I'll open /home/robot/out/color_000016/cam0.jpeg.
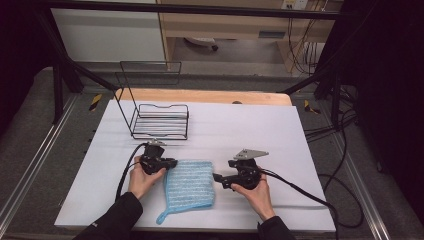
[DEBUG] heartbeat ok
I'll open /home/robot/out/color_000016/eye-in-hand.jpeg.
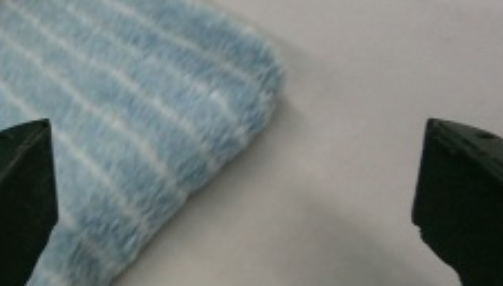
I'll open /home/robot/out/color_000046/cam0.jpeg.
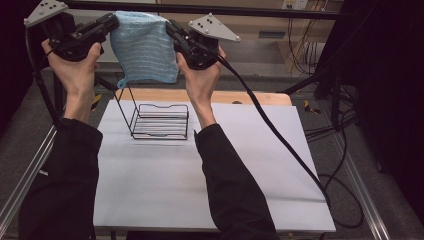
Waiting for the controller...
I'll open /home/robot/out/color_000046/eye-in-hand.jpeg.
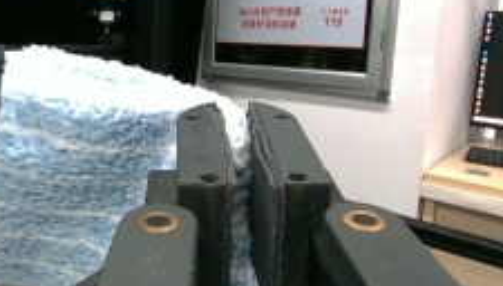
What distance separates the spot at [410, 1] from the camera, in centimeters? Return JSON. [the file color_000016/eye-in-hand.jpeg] {"answer_cm": 19.1}
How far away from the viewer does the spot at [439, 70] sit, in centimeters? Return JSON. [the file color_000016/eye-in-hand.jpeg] {"answer_cm": 17.2}
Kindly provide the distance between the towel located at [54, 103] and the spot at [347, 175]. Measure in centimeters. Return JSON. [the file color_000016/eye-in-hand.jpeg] {"answer_cm": 10.3}
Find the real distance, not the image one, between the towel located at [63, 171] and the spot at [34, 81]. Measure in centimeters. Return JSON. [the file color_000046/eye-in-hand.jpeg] {"answer_cm": 3.5}
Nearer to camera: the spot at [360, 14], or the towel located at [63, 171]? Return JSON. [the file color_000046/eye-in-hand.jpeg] {"answer": "towel located at [63, 171]"}
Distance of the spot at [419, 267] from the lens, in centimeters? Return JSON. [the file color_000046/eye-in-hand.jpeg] {"answer_cm": 6.5}
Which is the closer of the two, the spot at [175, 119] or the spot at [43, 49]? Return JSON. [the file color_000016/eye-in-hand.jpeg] {"answer": "spot at [175, 119]"}
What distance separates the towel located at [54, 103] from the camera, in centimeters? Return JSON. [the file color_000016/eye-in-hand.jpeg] {"answer_cm": 16.5}
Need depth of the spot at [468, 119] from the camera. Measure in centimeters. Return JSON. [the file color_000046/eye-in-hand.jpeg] {"answer_cm": 159.9}
